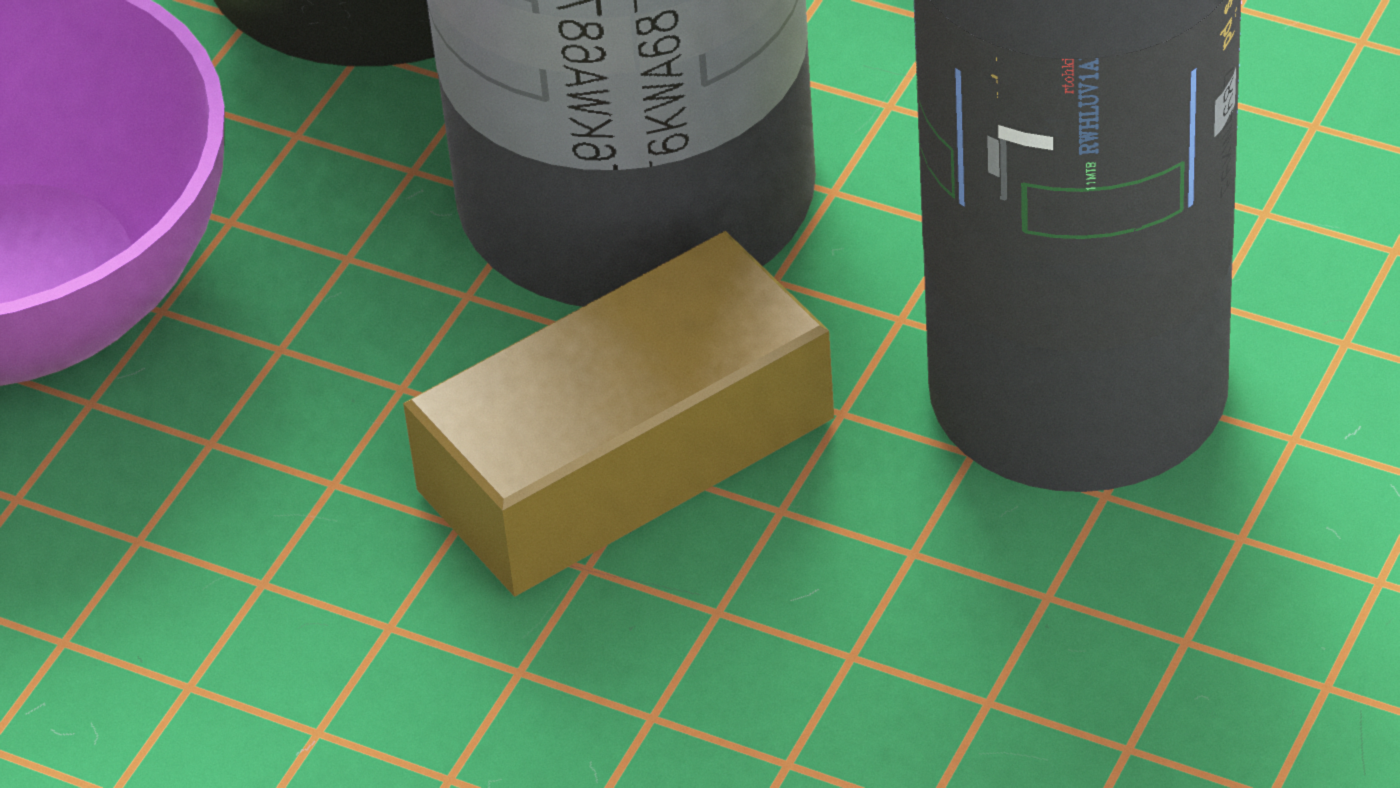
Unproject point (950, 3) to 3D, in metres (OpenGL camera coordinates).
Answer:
(0.045, 0.070, -0.823)

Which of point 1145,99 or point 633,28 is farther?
point 633,28

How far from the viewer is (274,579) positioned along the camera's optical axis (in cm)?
89.8

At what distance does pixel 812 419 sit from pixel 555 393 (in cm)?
5.5

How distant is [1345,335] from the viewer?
925 millimetres

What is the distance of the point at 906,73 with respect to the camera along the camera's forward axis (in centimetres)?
98.6

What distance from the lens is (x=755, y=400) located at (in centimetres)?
89.8

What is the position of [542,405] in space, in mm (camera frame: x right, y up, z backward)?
(-30, -2, -888)

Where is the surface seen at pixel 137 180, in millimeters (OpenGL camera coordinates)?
(-118, 45, -962)

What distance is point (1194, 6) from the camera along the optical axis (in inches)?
32.21

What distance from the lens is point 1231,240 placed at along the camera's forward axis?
0.88 m

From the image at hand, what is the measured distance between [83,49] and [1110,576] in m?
0.25

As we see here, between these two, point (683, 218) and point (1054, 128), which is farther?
point (683, 218)

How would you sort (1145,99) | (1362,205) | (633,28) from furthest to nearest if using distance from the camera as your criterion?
(1362,205)
(633,28)
(1145,99)

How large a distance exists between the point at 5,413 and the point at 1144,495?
23.1 cm

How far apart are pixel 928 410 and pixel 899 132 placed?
8.1cm

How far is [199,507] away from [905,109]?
17.8 centimetres

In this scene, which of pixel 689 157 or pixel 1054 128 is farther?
pixel 689 157

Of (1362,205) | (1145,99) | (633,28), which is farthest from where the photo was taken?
(1362,205)

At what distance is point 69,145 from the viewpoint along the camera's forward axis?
0.97 metres

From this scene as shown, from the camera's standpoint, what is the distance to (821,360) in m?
0.90

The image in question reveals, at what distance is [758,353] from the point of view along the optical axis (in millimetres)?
894

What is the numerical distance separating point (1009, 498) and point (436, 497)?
0.11 m
